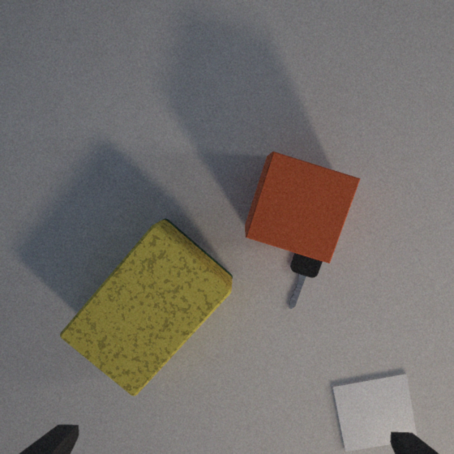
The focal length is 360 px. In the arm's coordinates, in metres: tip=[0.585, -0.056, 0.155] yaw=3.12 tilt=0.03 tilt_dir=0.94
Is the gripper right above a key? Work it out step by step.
Key: pixel (302, 271)
Going straight down, the gripper lands at: (237, 281)
Gap right in the picture: about 0.051 m
Gap up in the picture: about 0.010 m
Picture right, in the arm's axes = (cos(yaw), sin(yaw)) = (cos(3.12), sin(3.12)) = (-1.000, 0.022)
Picture up, in the arm's axes = (-sin(yaw), cos(yaw)) = (-0.022, -1.000)
Move = gap right * picture right + gap up * picture up = 0.051 * (-1.000, 0.022) + 0.010 * (-0.022, -1.000) = (-0.051, -0.009) m
New position = tip + move = (0.585, -0.056) + (-0.051, -0.009) = (0.534, -0.065) m
Distance to move = sqrt((-0.051)^2 + (-0.009)^2) = 0.052 m
Lined up (within 0.02 m)? 0.052 >= 0.02, so no
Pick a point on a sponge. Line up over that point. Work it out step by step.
Sponge: pixel (148, 306)
Going straight down, the gripper lands at: (237, 281)
Gap right in the picture: about -0.063 m
Gap up in the picture: about -0.009 m
Picture right, in the arm's axes = (cos(yaw), sin(yaw)) = (cos(3.12), sin(3.12)) = (-1.000, 0.022)
Picture up, in the arm's axes = (-sin(yaw), cos(yaw)) = (-0.022, -1.000)
Move = gap right * picture right + gap up * picture up = -0.063 * (-1.000, 0.022) + (-0.009) * (-0.022, -1.000) = (0.063, 0.008) m
New position = tip + move = (0.585, -0.056) + (0.063, 0.008) = (0.648, -0.048) m
Distance to move = sqrt(0.063^2 + 0.008^2) = 0.064 m
Lined up before moving (within 0.02 m)? 0.064 >= 0.02, so no
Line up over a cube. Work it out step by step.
Cube: pixel (300, 207)
Going straight down, the gripper lands at: (237, 281)
Gap right in the picture: about 0.039 m
Gap up in the picture: about 0.064 m
Picture right, in the arm's axes = (cos(yaw), sin(yaw)) = (cos(3.12), sin(3.12)) = (-1.000, 0.022)
Picture up, in the arm's axes = (-sin(yaw), cos(yaw)) = (-0.022, -1.000)
Move = gap right * picture right + gap up * picture up = 0.039 * (-1.000, 0.022) + 0.064 * (-0.022, -1.000) = (-0.040, -0.063) m
New position = tip + move = (0.585, -0.056) + (-0.040, -0.063) = (0.545, -0.119) m
Distance to move = sqrt((-0.040)^2 + (-0.063)^2) = 0.075 m
Lined up before moving (within 0.02 m)? 0.075 >= 0.02, so no
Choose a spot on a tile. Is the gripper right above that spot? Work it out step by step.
Tile: pixel (374, 410)
Going straight down, the gripper lands at: (237, 281)
Gap right in the picture: about 0.113 m
Gap up in the picture: about -0.107 m
Picture right, in the arm's axes = (cos(yaw), sin(yaw)) = (cos(3.12), sin(3.12)) = (-1.000, 0.022)
Picture up, in the arm's axes = (-sin(yaw), cos(yaw)) = (-0.022, -1.000)
Move = gap right * picture right + gap up * picture up = 0.113 * (-1.000, 0.022) + (-0.107) * (-0.022, -1.000) = (-0.111, 0.109) m
New position = tip + move = (0.585, -0.056) + (-0.111, 0.109) = (0.474, 0.053) m
Distance to move = sqrt((-0.111)^2 + 0.109^2) = 0.156 m
Lined up (within 0.02 m)? 0.156 >= 0.02, so no
